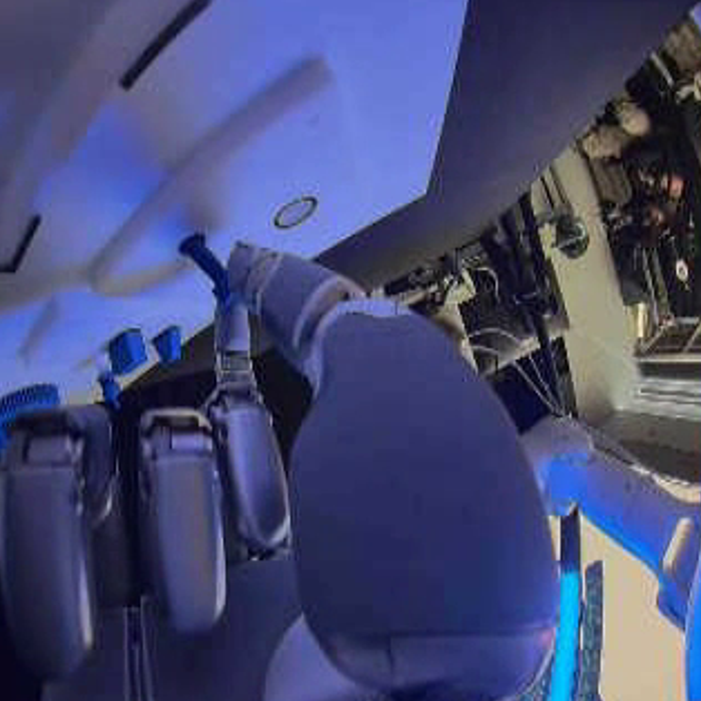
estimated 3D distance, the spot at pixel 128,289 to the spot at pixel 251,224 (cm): 6.1
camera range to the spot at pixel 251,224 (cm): 12.5
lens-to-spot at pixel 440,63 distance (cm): 9.4
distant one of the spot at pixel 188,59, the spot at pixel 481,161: spot at pixel 481,161
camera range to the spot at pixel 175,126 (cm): 6.1
